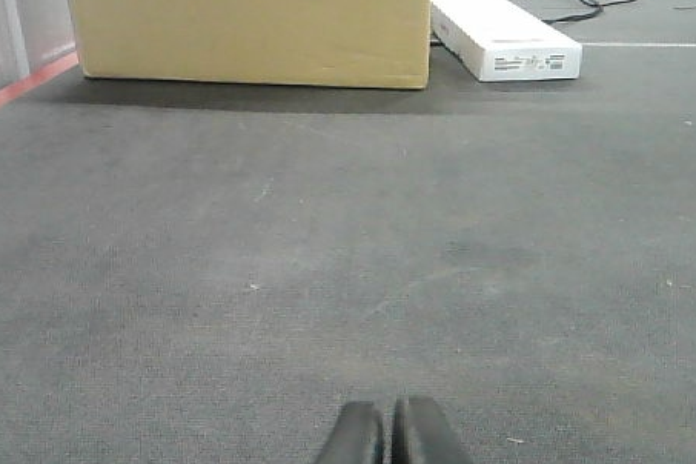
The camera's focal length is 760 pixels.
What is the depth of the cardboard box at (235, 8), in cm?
95.2
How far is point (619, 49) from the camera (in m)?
1.238
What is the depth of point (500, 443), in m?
0.365
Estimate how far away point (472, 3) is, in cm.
133.4
